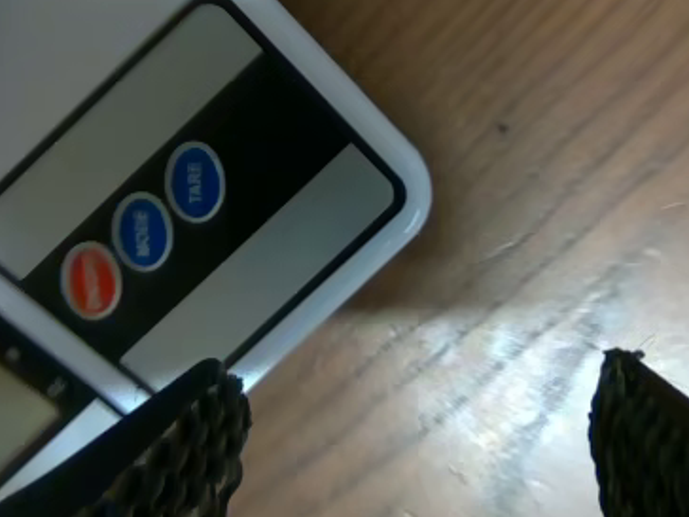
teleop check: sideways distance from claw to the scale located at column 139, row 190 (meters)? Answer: Left by 0.053 m.
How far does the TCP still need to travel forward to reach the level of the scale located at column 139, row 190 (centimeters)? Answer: 3.2 cm.
